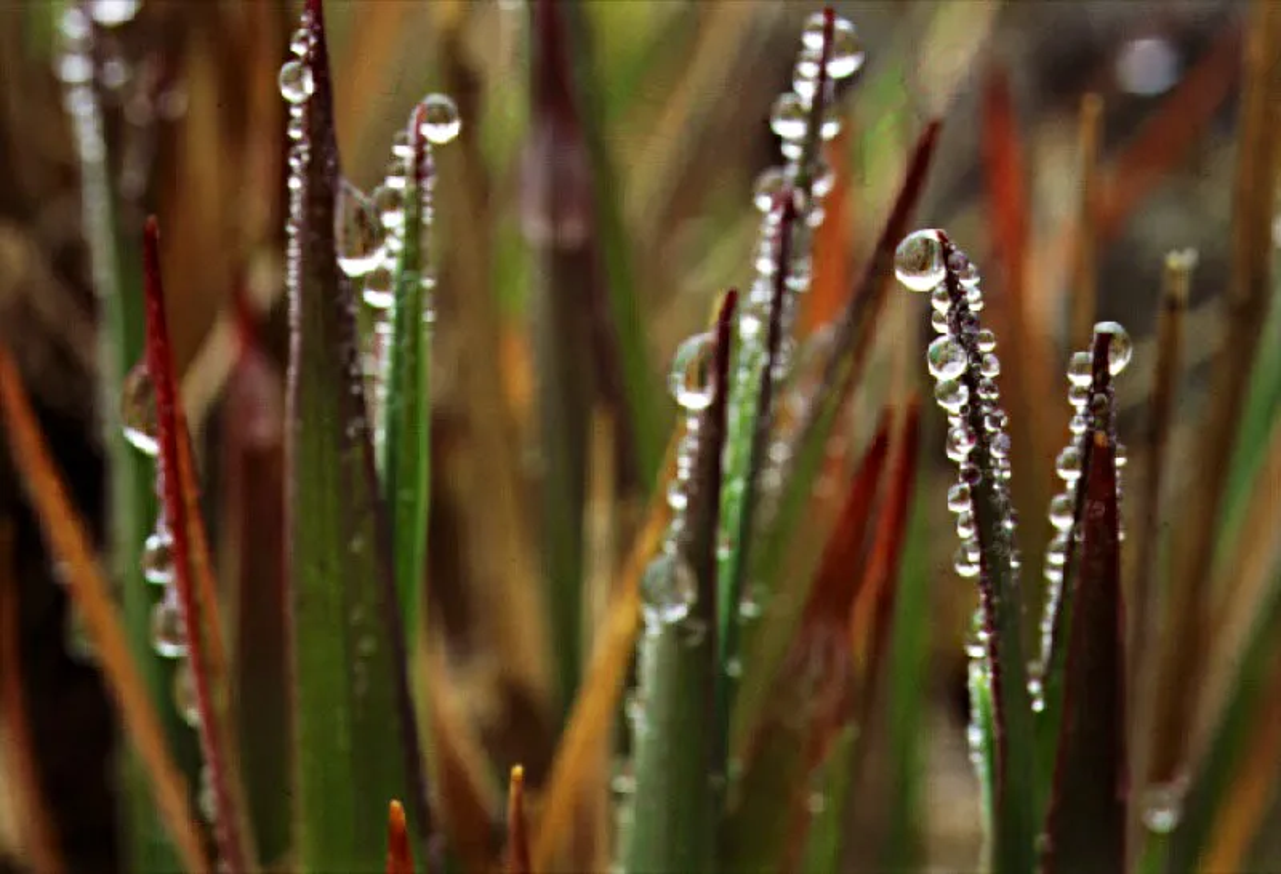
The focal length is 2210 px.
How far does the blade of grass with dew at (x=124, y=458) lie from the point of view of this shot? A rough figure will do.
The blade of grass with dew at (x=124, y=458) sits about 7 centimeters away.

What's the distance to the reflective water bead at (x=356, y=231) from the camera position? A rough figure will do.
About 6 centimeters from the camera.

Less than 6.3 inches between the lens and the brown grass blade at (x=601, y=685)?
yes

